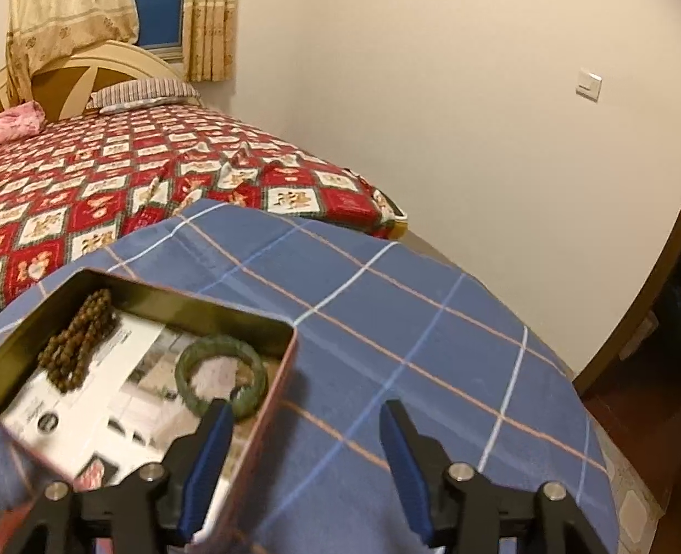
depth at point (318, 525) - 6 in
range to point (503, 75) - 40 in
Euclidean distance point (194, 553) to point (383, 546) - 4 in
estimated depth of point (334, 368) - 10 in
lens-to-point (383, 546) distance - 6 in
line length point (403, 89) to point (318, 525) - 66 in
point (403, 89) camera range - 56 in
